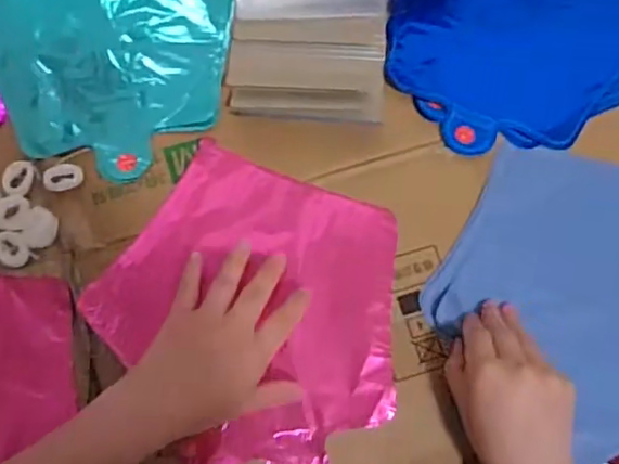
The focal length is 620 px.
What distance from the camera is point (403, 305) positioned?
0.48 m

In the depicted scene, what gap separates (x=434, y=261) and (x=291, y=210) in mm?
117

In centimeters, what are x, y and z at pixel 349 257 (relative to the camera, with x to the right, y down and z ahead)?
(3.0, 2.0, 47.6)

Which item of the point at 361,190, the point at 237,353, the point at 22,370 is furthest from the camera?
the point at 361,190

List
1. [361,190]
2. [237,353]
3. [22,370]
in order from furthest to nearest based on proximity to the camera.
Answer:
[361,190] → [22,370] → [237,353]

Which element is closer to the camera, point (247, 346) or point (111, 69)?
point (247, 346)

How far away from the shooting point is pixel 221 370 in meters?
0.39

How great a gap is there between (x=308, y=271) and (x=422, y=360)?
108mm

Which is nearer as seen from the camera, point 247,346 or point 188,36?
point 247,346

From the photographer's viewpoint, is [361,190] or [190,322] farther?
[361,190]

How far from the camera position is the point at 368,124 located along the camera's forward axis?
0.52m

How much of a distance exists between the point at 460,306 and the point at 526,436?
0.11 metres

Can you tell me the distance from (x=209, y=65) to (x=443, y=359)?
0.999 feet

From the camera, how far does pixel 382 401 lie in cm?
45.6

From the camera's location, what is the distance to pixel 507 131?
53.0 centimetres

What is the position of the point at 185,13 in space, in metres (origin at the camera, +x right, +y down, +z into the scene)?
(-0.106, -0.186, 0.540)

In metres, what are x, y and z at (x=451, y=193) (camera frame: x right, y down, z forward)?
(0.111, -0.029, 0.500)

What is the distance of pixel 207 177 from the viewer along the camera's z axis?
1.583 ft

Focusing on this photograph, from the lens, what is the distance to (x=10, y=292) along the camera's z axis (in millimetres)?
452

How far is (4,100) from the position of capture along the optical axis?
0.50 m

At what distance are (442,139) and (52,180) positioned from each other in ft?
1.01

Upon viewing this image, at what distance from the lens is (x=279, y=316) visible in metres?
0.42

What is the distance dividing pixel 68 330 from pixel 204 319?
0.12 metres
